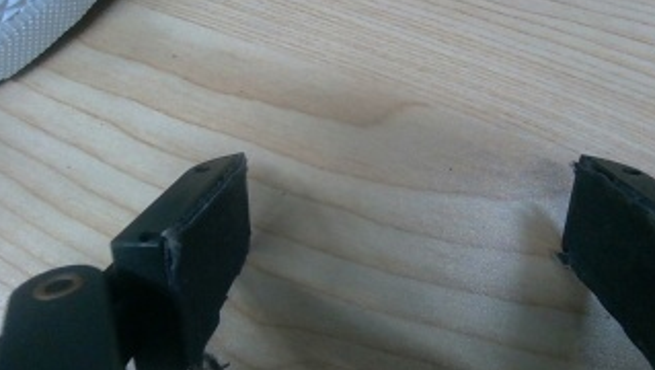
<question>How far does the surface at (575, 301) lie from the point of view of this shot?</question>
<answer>95 millimetres or so.</answer>
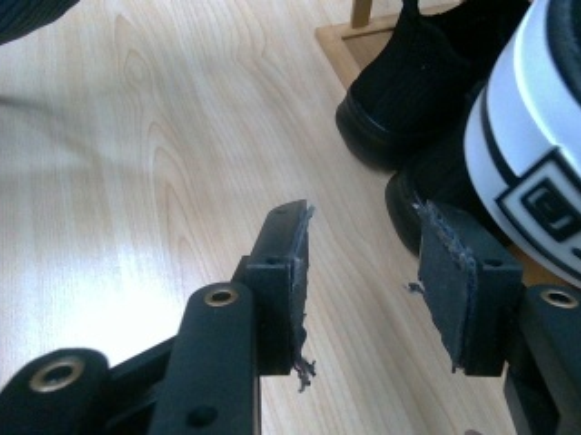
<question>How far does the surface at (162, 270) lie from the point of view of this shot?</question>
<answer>294 millimetres or so.</answer>
